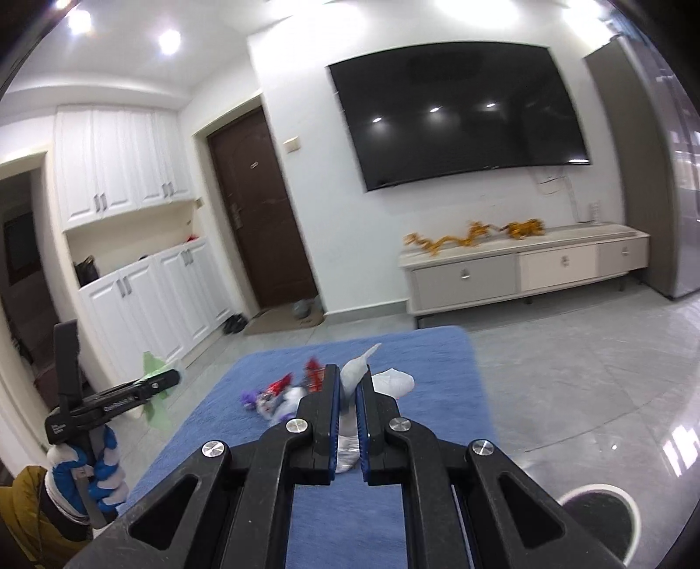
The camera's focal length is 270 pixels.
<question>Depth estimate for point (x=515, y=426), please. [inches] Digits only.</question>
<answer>28.5</answer>
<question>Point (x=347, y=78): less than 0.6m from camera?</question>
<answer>Nope.</answer>
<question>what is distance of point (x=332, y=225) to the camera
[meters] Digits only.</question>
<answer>1.667</answer>
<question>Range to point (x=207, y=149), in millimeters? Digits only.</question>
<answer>2140</answer>
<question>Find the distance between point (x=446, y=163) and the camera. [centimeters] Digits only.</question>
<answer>130.0</answer>
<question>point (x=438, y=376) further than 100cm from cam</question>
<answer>Nope.</answer>
